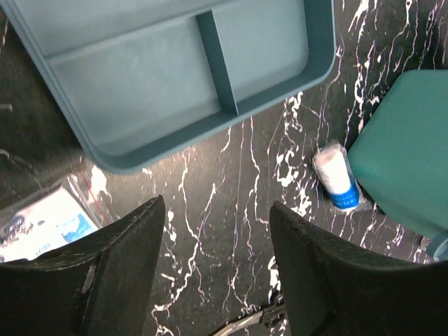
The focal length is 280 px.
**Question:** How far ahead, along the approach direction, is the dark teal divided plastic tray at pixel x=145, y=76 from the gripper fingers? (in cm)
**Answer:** Close to 8.9 cm.

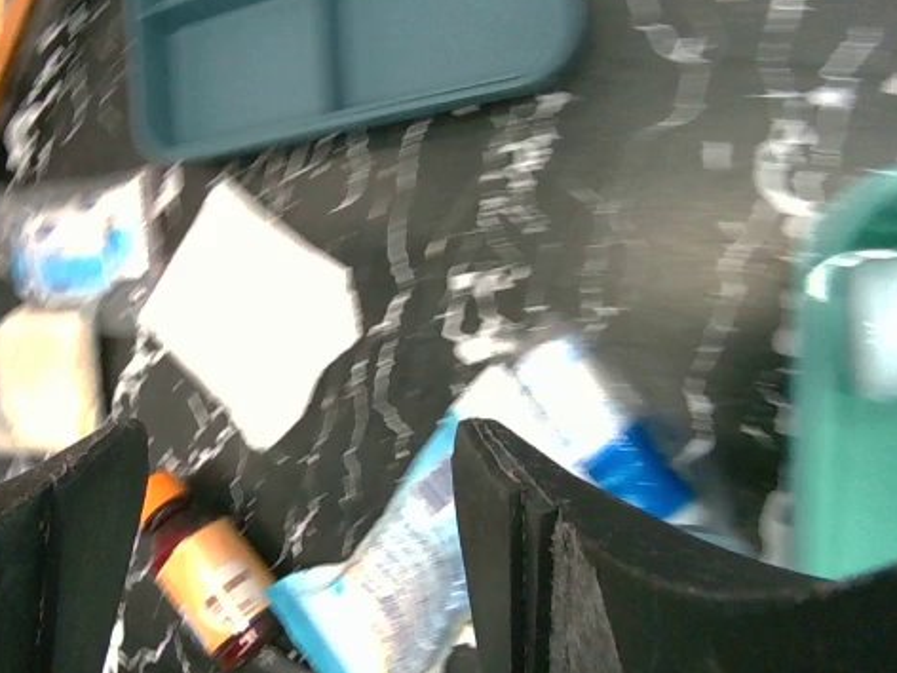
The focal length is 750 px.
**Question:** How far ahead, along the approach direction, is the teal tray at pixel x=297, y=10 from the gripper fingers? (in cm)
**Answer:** Close to 26.9 cm.

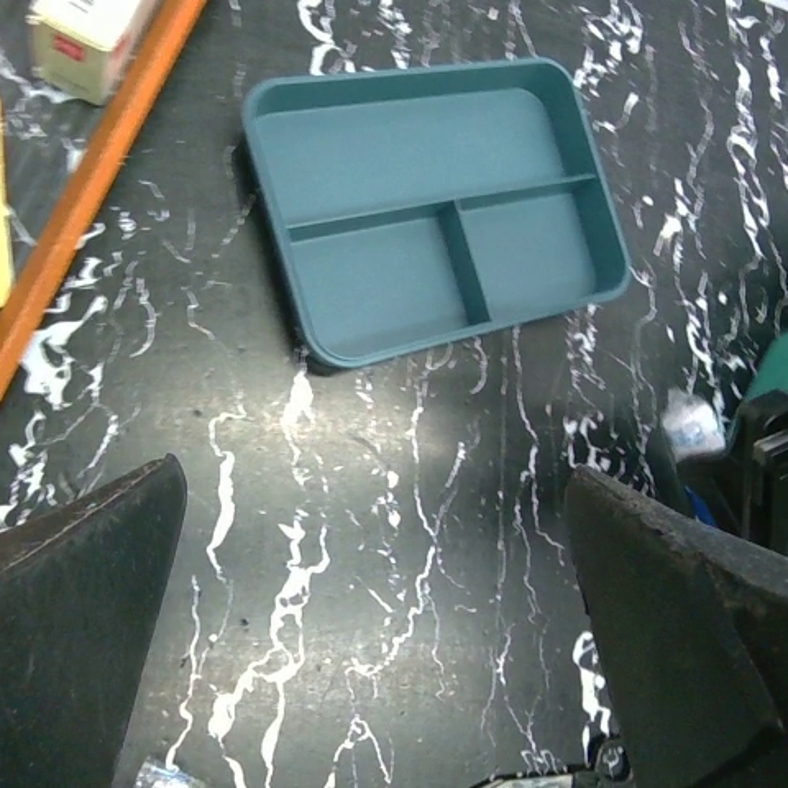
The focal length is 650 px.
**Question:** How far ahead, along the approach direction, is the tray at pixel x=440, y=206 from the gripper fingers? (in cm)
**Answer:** Close to 23.9 cm.

